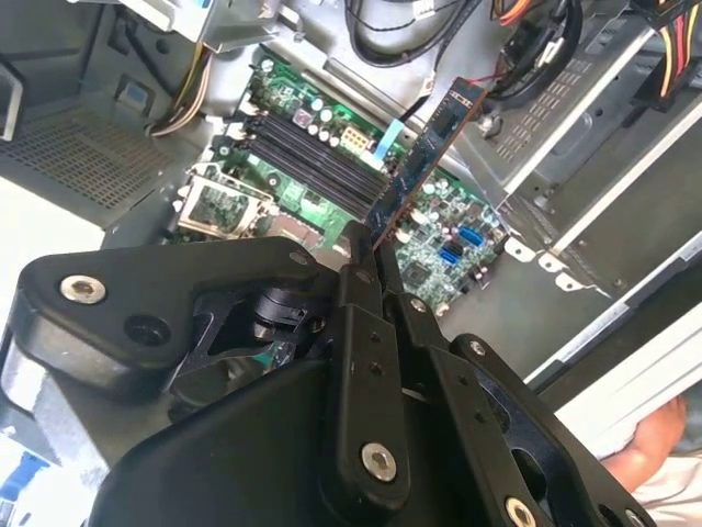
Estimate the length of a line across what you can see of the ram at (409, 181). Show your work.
Real span ≈ 5.8 cm
Opposite edges: (371, 240), (473, 84)
Span in the image = √((473 - 371)² + (240 - 84)²) = 186 px
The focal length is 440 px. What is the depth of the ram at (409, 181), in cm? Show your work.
Depth = focal length · real span / span in the image = 440 · 5.8 / 186 = 13.7 cm
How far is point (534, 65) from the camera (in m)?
0.238
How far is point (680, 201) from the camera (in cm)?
24.1
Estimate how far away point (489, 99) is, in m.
0.266
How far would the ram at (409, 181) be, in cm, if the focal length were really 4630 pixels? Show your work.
Depth = focal length · real span / span in the image = 4630 · 5.8 / 186 = 144.4 cm
